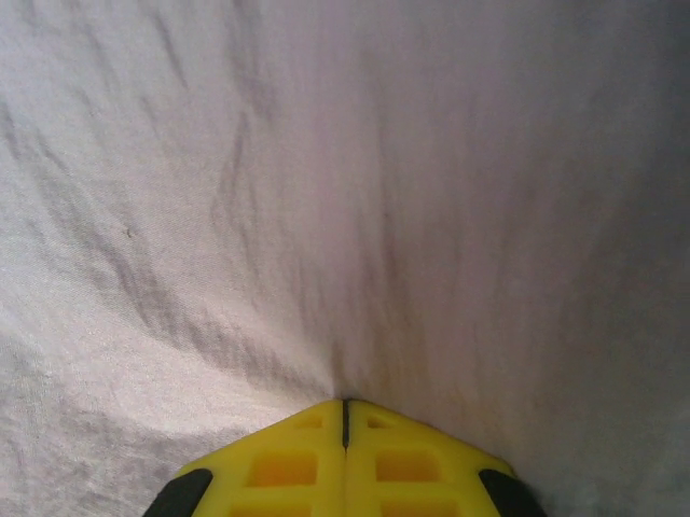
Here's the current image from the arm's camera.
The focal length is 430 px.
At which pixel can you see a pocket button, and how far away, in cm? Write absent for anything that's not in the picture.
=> absent
